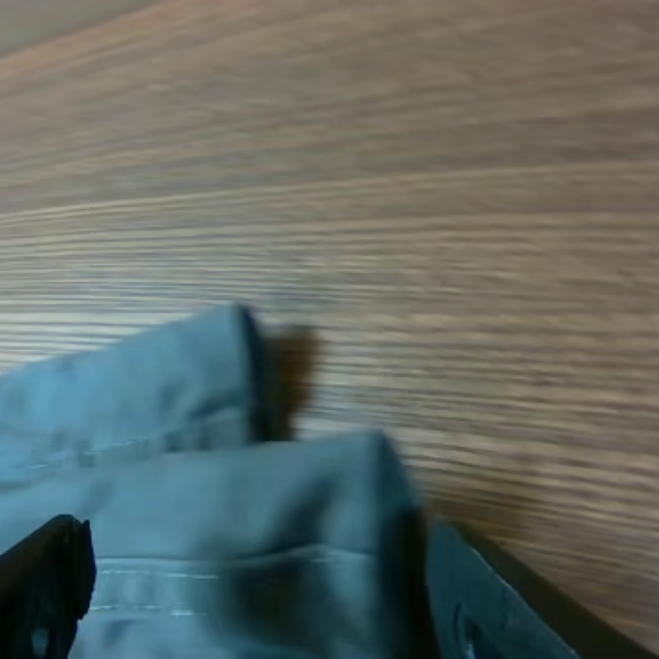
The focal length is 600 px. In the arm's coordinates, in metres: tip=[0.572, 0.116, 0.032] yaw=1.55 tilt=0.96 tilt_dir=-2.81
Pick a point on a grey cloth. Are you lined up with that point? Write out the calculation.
Grey cloth: at (248, 524)
Spot straight below the gripper: (338, 561)
Gap right in the image ≈ -0.022 m
Gap up in the image ≈ 0.009 m
Image right, in the arm's axes = (cos(yaw), sin(yaw)) = (cos(1.55), sin(1.55)) = (0.021, 1.000)
Image up, in the arm's axes = (-sin(yaw), cos(yaw)) = (-1.000, 0.021)
Move = gap right × image right + gap up × image up = -0.022 × (0.021, 1.000) + 0.009 × (-1.000, 0.021) = (-0.009, -0.022) m
New position = tip + move = (0.572, 0.116) + (-0.009, -0.022) = (0.563, 0.094) m
Distance to move = √((-0.009)² + (-0.022)²) = 0.024 m
Lined up (within 0.02 m)? 0.024 ≥ 0.02, so no
